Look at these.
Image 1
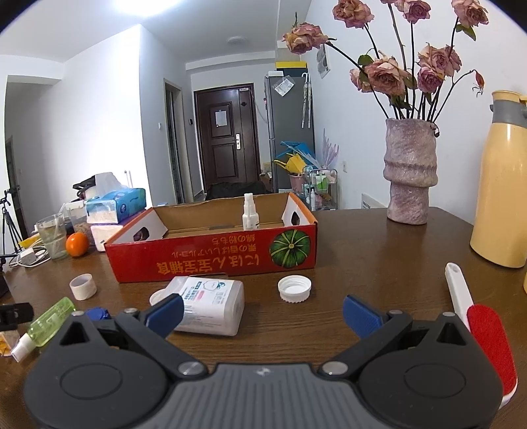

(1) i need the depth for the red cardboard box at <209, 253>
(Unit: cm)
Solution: 34.1
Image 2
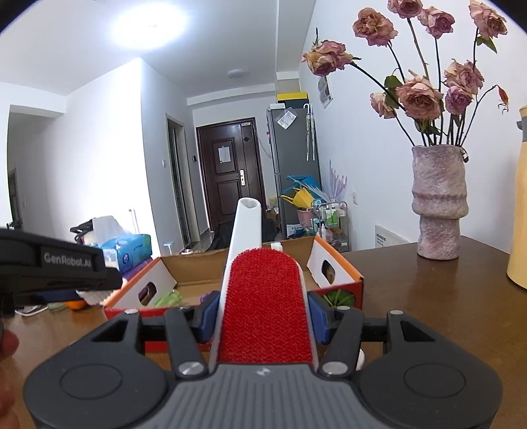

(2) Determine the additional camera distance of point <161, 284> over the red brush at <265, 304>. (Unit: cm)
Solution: 31.6
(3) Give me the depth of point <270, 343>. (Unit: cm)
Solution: 9.6
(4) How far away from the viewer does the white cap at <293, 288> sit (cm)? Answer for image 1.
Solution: 29.8
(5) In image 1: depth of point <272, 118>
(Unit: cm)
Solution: 277.7
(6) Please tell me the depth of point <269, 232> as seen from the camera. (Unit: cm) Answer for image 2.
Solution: 166.4
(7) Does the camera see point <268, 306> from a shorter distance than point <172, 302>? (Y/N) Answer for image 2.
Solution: Y.
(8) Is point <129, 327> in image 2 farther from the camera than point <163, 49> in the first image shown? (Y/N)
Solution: N.
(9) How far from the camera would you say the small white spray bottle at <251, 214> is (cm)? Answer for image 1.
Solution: 42.4
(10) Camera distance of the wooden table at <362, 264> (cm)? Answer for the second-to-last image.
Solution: 36.3
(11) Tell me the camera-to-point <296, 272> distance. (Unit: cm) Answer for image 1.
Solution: 35.8
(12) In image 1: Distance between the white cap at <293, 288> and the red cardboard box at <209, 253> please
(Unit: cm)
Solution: 12.7
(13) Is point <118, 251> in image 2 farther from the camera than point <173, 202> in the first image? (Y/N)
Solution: N.
